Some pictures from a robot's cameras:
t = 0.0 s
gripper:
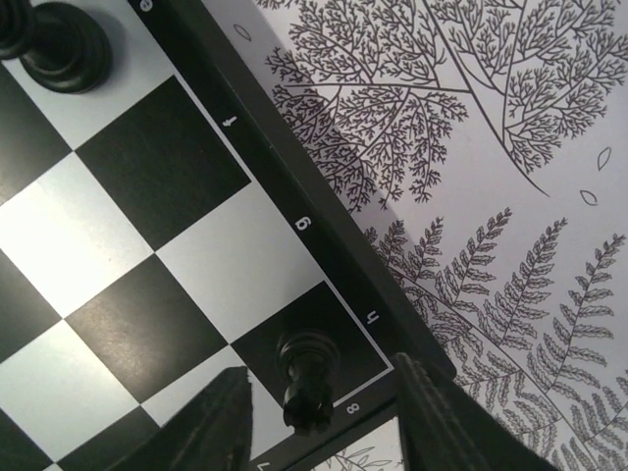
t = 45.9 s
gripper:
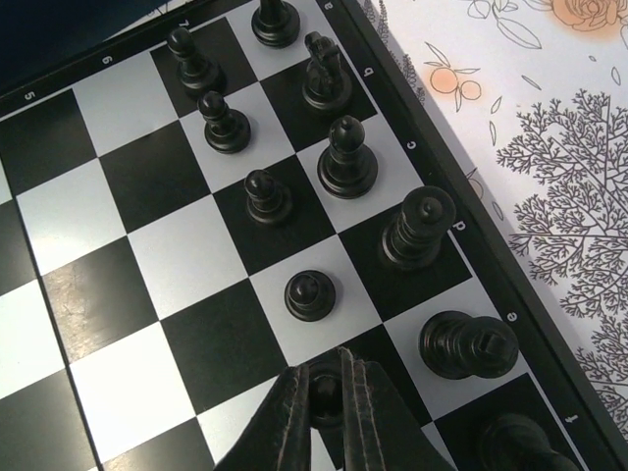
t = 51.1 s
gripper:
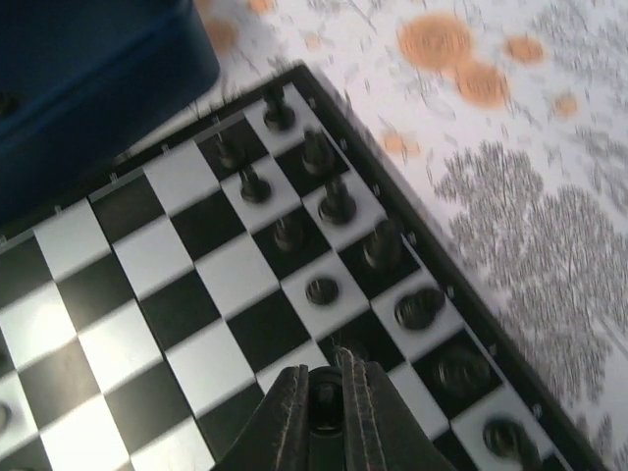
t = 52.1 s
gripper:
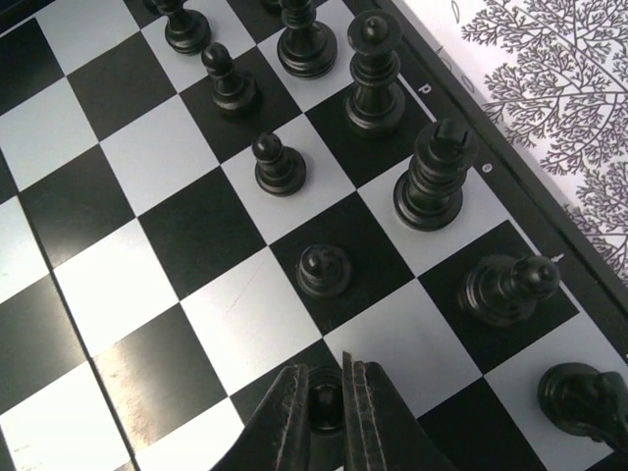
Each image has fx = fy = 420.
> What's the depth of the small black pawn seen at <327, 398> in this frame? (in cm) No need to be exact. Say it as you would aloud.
Nine centimetres
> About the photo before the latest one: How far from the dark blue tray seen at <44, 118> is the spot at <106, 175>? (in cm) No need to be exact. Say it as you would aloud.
Four centimetres
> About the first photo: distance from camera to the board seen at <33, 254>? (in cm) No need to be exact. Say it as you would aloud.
Eleven centimetres
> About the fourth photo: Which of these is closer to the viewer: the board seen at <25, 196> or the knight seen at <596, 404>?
The knight
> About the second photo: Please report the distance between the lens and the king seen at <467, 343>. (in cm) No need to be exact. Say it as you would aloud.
Nine centimetres
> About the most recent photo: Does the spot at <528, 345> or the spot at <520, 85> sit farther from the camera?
The spot at <520, 85>
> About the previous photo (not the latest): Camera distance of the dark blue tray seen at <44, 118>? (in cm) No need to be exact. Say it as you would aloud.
Twenty centimetres
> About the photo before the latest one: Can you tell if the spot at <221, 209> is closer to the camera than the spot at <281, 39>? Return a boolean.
True
